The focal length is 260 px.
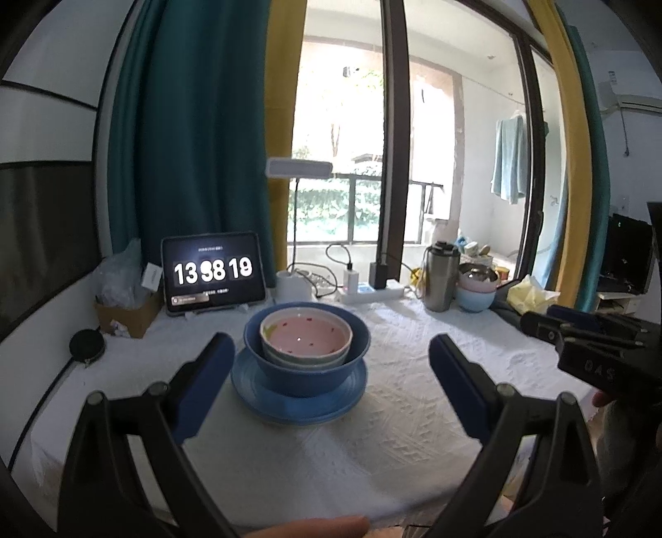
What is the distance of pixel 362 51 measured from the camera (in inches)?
65.53

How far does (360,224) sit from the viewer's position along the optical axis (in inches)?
93.59

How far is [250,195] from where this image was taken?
0.575 m

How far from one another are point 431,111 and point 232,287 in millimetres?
2446

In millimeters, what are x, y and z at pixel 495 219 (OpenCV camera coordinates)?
(1929, -554, 2455)

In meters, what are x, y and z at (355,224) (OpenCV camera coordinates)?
(0.250, -0.396, 2.365)

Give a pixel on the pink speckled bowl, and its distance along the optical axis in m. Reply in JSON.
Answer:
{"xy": [306, 342], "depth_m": 0.363}

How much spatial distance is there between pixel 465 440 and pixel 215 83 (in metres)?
0.855

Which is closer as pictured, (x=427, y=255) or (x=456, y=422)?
(x=456, y=422)

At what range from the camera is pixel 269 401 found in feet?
0.953

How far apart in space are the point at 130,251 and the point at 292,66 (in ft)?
1.882

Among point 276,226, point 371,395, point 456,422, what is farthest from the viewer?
point 276,226

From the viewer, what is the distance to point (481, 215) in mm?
2442

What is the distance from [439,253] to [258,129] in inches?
20.10

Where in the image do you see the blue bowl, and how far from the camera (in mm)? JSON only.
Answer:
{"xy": [306, 368], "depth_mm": 277}

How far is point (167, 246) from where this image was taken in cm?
50.7

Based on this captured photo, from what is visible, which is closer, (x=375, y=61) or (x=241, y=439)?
(x=241, y=439)

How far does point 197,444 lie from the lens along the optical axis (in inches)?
8.70

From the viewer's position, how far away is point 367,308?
2.061 ft
